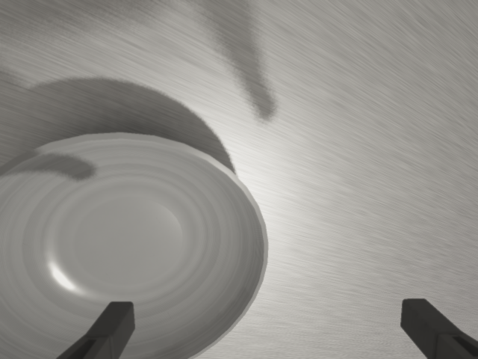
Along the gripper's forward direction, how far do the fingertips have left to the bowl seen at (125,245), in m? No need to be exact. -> 0.08m
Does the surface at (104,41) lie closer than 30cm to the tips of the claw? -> Yes
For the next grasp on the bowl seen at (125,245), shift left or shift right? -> Left
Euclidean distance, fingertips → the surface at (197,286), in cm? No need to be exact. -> 11cm
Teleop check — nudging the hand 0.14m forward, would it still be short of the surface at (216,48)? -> No
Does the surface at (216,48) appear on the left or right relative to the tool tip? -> Left
